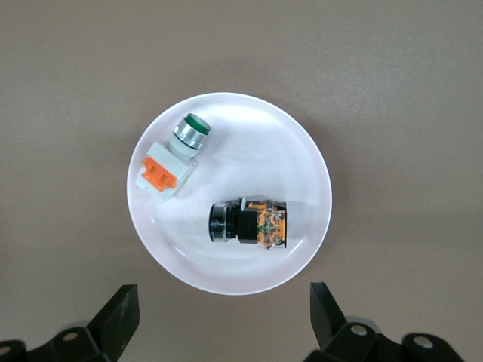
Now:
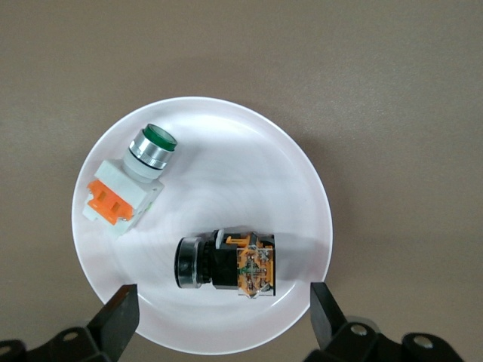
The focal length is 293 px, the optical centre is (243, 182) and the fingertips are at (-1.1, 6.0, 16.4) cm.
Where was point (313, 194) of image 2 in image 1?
[318, 171]
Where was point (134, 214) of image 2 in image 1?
[177, 184]
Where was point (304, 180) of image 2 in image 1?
[311, 160]
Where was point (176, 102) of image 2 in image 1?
[210, 96]
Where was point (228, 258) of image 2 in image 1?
[250, 219]
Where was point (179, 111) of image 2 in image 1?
[212, 103]
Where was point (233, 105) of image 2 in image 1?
[255, 99]
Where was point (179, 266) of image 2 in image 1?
[213, 224]
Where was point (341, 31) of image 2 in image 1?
[344, 39]
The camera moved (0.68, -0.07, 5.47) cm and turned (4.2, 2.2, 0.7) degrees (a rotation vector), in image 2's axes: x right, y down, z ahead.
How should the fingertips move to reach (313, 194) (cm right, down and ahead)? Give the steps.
Same point in image 1: (318, 171)
Lens distortion: small
Corrected for the turn = (318, 171) rotated by (-4.2, -2.2, -0.7) degrees = (306, 192)
Parallax in x = 306 - 313 = -7 px, too small to triangulate
Estimated depth ≈ 19.6 cm
Right of the camera = (x - centre x) * depth / focal length = (313 - 243) * 19.6 / 293 = 4.7 cm
Down from the camera = (y - centre y) * depth / focal length = (194 - 182) * 19.6 / 293 = 0.8 cm
Offset = (right, down, depth) - fingertips = (4.7, 0.8, 19.6) - (-1.1, 6.0, 16.4) = (5.8, -5.2, 3.2) cm
Would the fingertips close on that exact spot? no
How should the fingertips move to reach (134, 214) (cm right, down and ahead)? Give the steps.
Same point in image 1: (177, 184)
Lens distortion: small
Corrected for the turn = (177, 184) rotated by (-4.2, -2.2, -0.7) degrees = (165, 207)
Parallax in x = 165 - 134 = 31 px
Pixels from centre = 165 - 243 = -78 px
Depth = (focal length * move right - pixels from centre * move ahead) / parallax = (293 * 0.68 - (-78) * 5.47) / 31 = (199.24 - (-426.66)) / 31 = 625.9 / 31 = 20.2 cm
Right of the camera = (x - centre x) * depth / focal length = (134 - 243) * 20.2 / 293 = -7.5 cm
Down from the camera = (y - centre y) * depth / focal length = (214 - 182) * 20.2 / 293 = 2.2 cm
Offset = (right, down, depth) - fingertips = (-7.5, 2.2, 20.2) - (-1.1, 6.0, 16.4) = (-6.4, -3.8, 3.8) cm
Would the fingertips close on that exact spot? no
